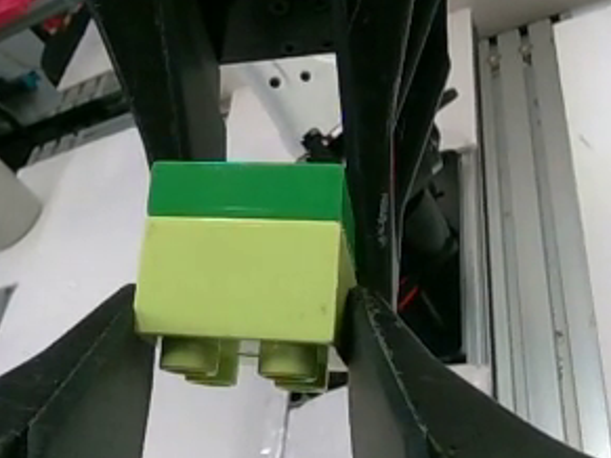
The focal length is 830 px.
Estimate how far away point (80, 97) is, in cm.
113.1
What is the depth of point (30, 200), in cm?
94.8
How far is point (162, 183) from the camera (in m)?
0.135
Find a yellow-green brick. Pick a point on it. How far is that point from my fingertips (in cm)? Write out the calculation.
Where the fingertips would meet: pixel (248, 304), depth ≈ 14.9 cm
Yellow-green brick: pixel (236, 278), depth ≈ 12.6 cm
Forward = object depth − fingertip depth = 12.6 − 14.9 = -2.3 cm
Right of the fingertips ≈ -0.1 cm
Down from the fingertips ≈ -0.7 cm
Total distance = √(forward² + right² + down²) = √((-2.3)² + (-0.1)² + (-0.7)²) = 2.4 cm
